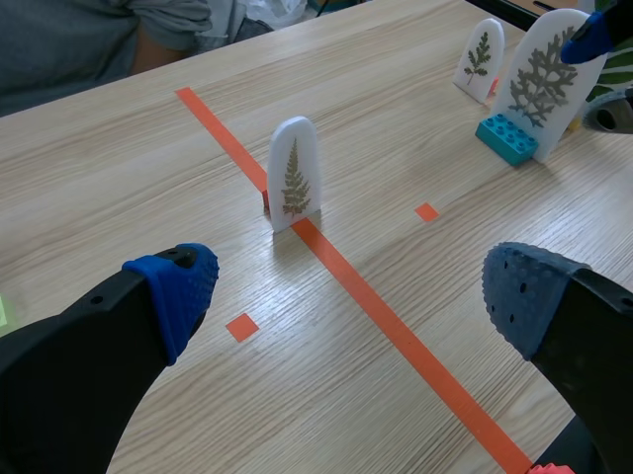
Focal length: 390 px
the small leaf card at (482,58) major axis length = 9 cm
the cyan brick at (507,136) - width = 4 cm
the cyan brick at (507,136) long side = 7 cm
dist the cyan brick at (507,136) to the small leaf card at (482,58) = 12 cm
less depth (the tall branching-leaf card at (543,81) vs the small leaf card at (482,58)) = the tall branching-leaf card
